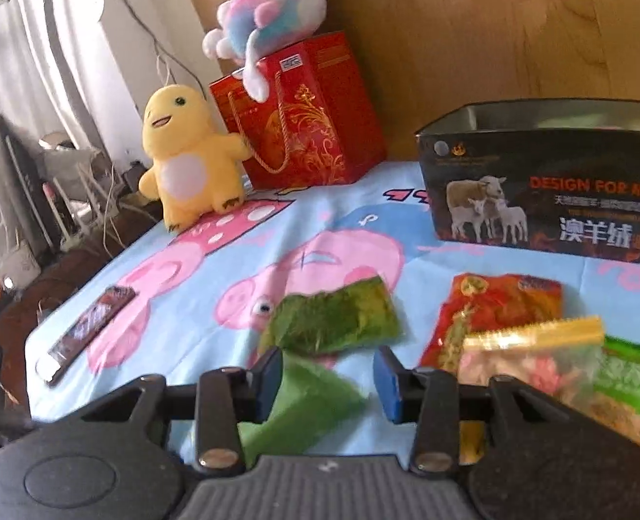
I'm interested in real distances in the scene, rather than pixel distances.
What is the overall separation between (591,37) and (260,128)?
1.425 feet

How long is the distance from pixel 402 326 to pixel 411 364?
0.031m

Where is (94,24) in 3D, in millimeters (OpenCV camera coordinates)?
(-512, -538, 579)

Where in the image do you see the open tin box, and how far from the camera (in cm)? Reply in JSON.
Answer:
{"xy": [565, 198], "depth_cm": 17.8}

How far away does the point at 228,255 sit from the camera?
380 mm

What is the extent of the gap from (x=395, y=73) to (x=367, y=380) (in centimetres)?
40.5

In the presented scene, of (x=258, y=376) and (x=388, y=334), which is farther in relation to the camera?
(x=388, y=334)

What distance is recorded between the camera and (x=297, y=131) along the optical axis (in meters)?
0.452

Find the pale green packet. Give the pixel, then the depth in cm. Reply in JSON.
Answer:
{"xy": [306, 414], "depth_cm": 15.5}

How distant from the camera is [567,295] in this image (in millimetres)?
168

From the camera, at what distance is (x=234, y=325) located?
0.263 metres

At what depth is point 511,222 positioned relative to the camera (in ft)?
0.696

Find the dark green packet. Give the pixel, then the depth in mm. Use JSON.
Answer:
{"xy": [332, 316], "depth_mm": 220}

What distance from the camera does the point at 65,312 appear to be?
0.442 m

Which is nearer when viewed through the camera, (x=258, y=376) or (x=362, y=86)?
(x=258, y=376)

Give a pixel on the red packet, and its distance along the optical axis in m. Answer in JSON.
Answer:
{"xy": [491, 307], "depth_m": 0.170}

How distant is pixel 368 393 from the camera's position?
0.556 ft

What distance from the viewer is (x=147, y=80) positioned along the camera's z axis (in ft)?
2.166

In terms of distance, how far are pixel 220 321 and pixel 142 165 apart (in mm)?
613

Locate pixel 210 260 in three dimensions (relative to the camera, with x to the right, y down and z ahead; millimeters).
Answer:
(-120, 0, 389)

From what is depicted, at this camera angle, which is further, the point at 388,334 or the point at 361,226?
the point at 361,226
